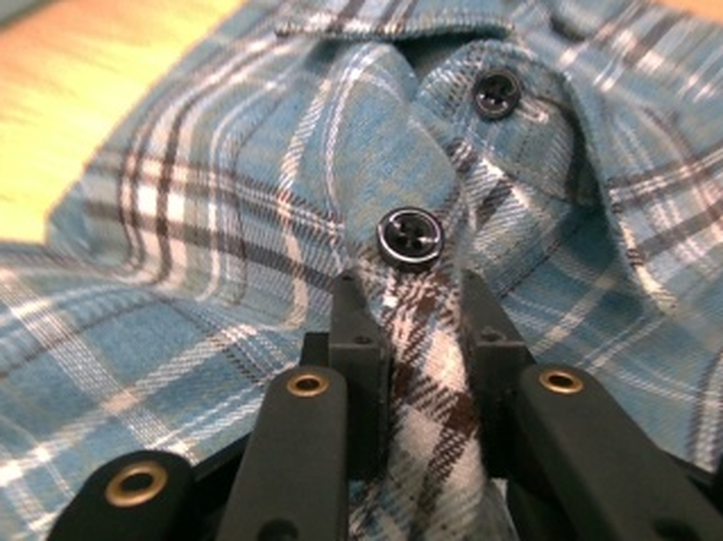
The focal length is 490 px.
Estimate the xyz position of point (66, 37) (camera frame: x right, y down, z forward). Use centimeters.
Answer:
(-14.1, -11.1, 23.2)

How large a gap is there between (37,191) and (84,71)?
0.234ft

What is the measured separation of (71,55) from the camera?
22.5cm

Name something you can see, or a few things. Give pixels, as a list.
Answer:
- dark button [409,238]

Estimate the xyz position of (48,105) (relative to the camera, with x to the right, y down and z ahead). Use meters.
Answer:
(-0.132, -0.070, 0.206)

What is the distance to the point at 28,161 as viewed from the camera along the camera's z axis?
0.188 m

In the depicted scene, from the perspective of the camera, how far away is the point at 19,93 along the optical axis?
209mm

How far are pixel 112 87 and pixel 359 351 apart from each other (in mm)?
202

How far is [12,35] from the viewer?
231 mm

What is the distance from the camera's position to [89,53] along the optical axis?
0.227 metres

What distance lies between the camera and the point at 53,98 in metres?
0.208

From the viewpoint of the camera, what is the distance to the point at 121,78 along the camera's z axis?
0.218 m

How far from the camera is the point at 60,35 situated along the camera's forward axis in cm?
23.3
